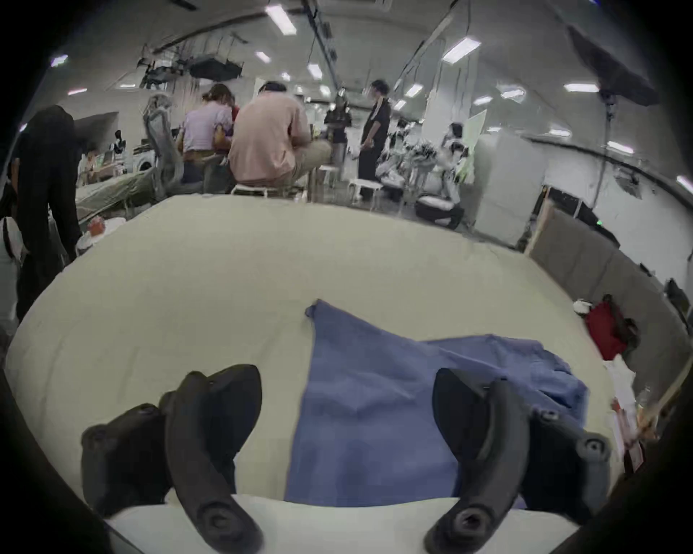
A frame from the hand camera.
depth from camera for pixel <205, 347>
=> 8.6in
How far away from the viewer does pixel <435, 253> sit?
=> 23.7in
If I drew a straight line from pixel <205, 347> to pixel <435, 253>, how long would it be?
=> 24.6in
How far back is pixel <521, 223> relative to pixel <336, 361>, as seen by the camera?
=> 84.9in
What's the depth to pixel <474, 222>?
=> 104.6in
